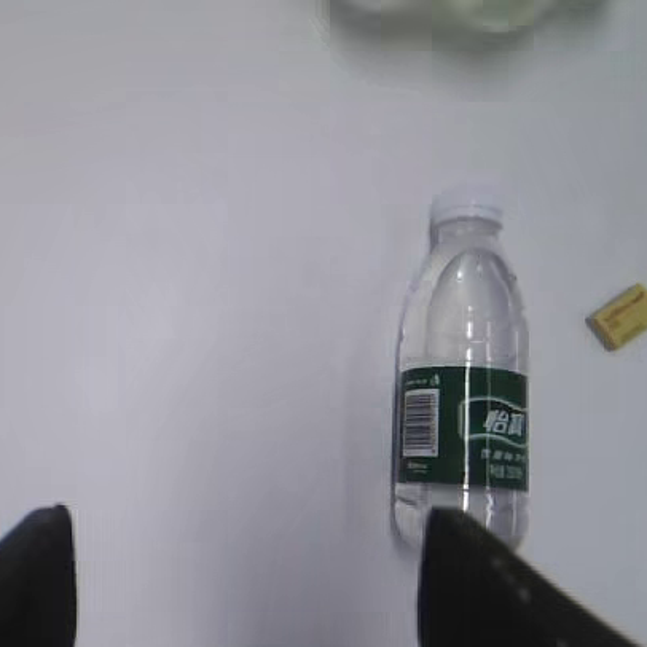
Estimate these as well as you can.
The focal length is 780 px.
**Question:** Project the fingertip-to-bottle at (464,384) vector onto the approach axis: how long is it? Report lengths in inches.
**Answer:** 9.1 in

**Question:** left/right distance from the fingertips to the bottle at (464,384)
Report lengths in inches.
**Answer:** 4.1 in right

